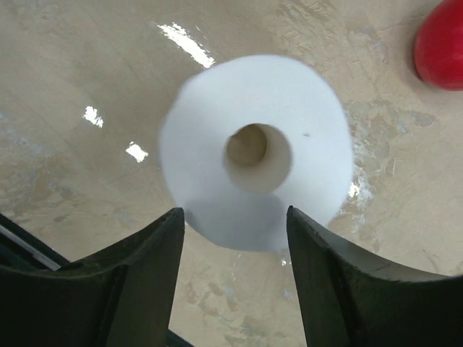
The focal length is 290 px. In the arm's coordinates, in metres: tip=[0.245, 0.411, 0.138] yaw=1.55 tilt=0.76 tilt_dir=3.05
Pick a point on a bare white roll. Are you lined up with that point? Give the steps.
Bare white roll: pixel (234, 204)
Spot straight below the gripper: (234, 210)
Error right in the image ≈ 0.000 m
Error up in the image ≈ 0.003 m
Image right, in the arm's axes = (cos(yaw), sin(yaw)) = (cos(1.55), sin(1.55)) = (0.021, 1.000)
Image up, in the arm's axes = (-sin(yaw), cos(yaw)) = (-1.000, 0.021)
Move = error right · image right + error up · image up = 0.000 · (0.021, 1.000) + 0.003 · (-1.000, 0.021) = (-0.003, 0.000) m
New position = tip + move = (0.245, 0.411) + (-0.003, 0.000) = (0.242, 0.411) m
Length of the move = √((-0.003)² + 0.000²) = 0.003 m
Lined up (within 0.02 m)? 0.003 < 0.02, so yes
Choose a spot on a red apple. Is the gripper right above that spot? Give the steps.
Red apple: pixel (438, 54)
Spot straight below the gripper: (234, 210)
Error right in the image ≈ 0.163 m
Error up in the image ≈ 0.104 m
Image right, in the arm's axes = (cos(yaw), sin(yaw)) = (cos(1.55), sin(1.55)) = (0.021, 1.000)
Image up, in the arm's axes = (-sin(yaw), cos(yaw)) = (-1.000, 0.021)
Move = error right · image right + error up · image up = 0.163 · (0.021, 1.000) + 0.104 · (-1.000, 0.021) = (-0.101, 0.165) m
New position = tip + move = (0.245, 0.411) + (-0.101, 0.165) = (0.144, 0.576) m
Length of the move = √((-0.101)² + 0.165²) = 0.193 m
Lined up (within 0.02 m)? 0.193 ≥ 0.02, so no
